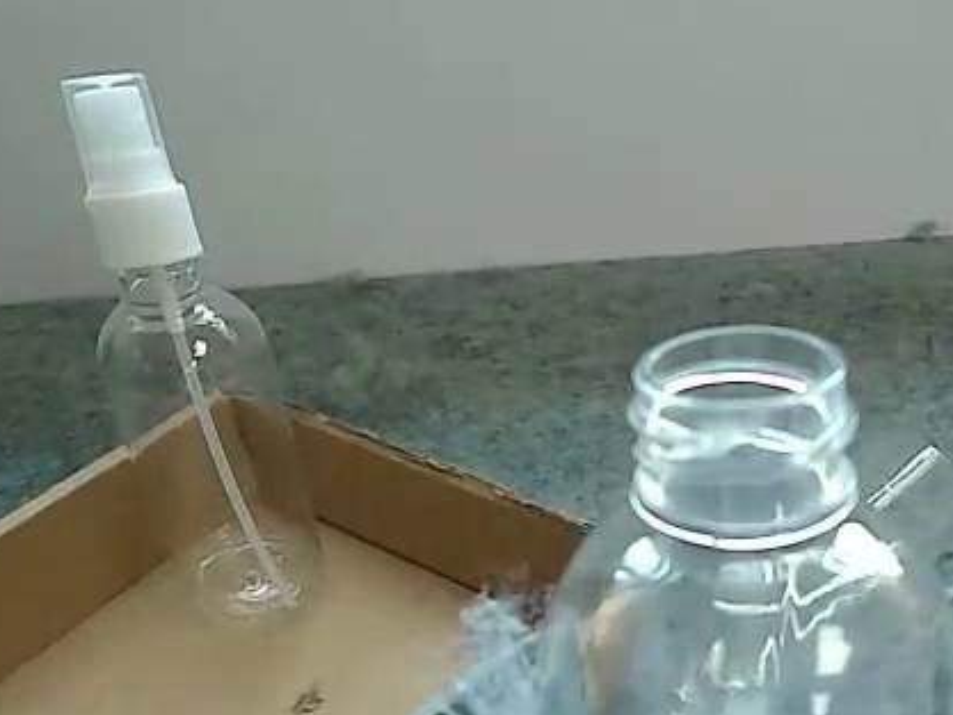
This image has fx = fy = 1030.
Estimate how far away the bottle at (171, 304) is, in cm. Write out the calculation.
True span ≈ 14.8 cm
Edge pixels: (111, 76), (255, 624)
Span in the image = √((255 − 111)² + (624 − 76)²) = 567 px
Distance from the camera = focal length × true span / span in the image = 1030 × 14.8 / 567 = 26.9 cm
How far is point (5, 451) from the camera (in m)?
0.364
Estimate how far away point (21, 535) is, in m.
0.274
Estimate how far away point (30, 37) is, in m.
0.383
